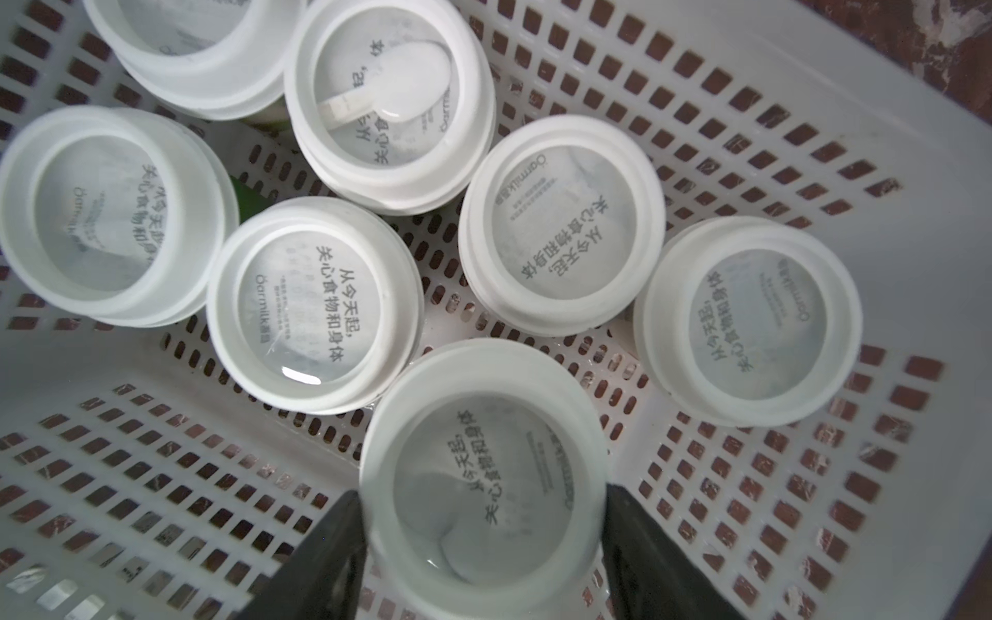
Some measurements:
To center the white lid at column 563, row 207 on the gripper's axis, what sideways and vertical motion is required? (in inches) Right: 1.0 inches, up: 2.4 inches
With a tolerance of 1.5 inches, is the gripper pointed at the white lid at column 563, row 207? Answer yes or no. No
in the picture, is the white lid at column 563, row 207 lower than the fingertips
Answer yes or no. No
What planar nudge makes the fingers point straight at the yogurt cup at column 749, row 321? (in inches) Right: 3.5 inches, up: 1.1 inches
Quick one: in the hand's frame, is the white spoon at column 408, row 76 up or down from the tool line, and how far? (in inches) Up: 3.9 inches
